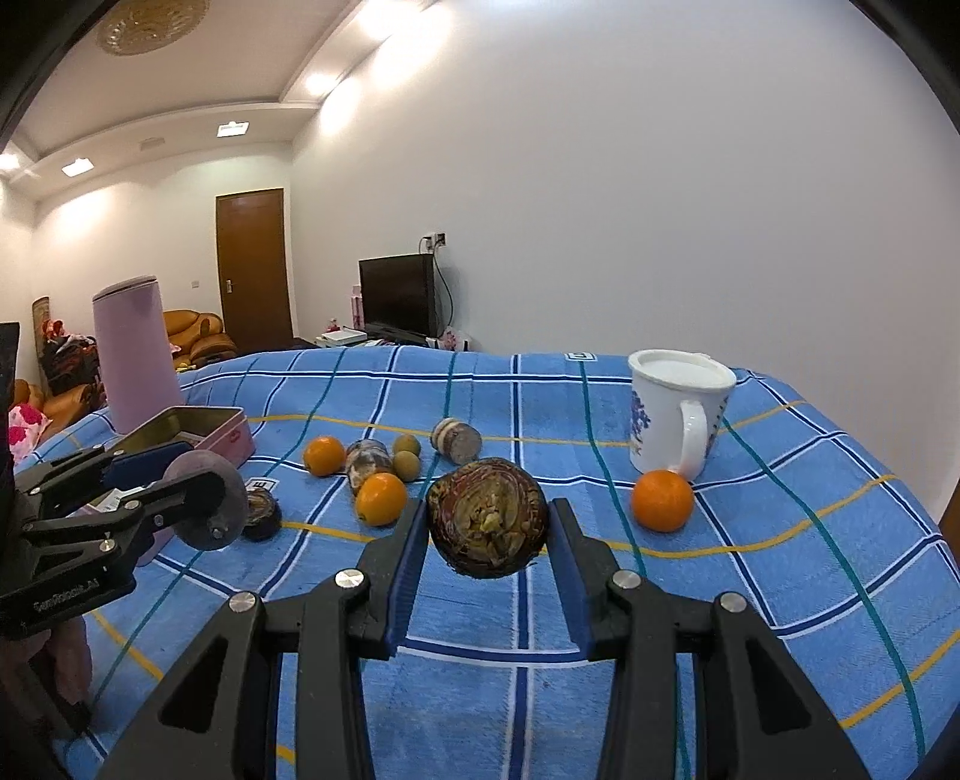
> After mirroring the image horizontally, which of the two has the smaller x coordinate, the dark brown fruit seen at 488,510 or the orange seen at 661,499?
the orange
> Someone ordered these by distance from the lens, farthest first: the orange seen at 661,499, then the dark brown fruit seen at 488,510. Is that correct or wrong?
correct
> Taking the top-left corner as the origin, which would have the minimum y pixel coordinate, the dark brown fruit seen at 488,510 or the white mug seen at 681,391?
the white mug
> If the camera faces along -z, as in OpenGL, which would have the larger z coordinate, the orange seen at 661,499 or the dark brown fruit seen at 488,510?
the dark brown fruit
> Looking at a see-through print of this image from the printed side, is the white mug seen at 681,391 to the right or left of the dark brown fruit seen at 488,510?
right
